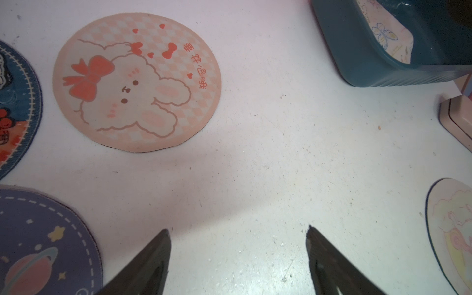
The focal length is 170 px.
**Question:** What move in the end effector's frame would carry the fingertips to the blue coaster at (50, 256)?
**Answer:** 154 mm left; 50 mm down; 20 mm forward

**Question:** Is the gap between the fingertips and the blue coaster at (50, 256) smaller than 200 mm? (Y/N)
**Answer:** Y

